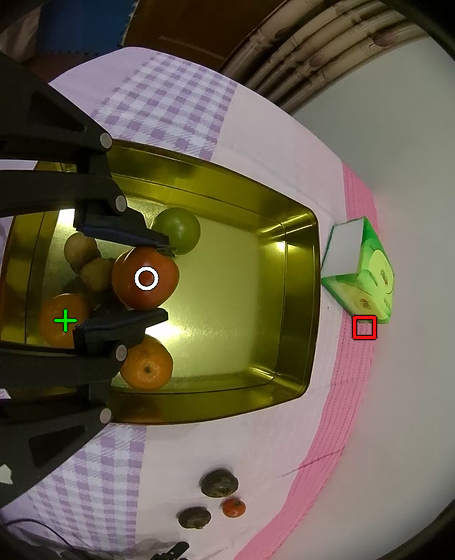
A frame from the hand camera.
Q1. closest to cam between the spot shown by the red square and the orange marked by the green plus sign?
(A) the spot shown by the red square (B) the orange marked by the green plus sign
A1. B

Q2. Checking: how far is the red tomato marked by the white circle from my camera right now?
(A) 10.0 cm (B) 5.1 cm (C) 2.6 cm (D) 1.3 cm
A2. A

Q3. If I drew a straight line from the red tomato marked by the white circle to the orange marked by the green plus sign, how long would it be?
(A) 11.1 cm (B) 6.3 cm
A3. B

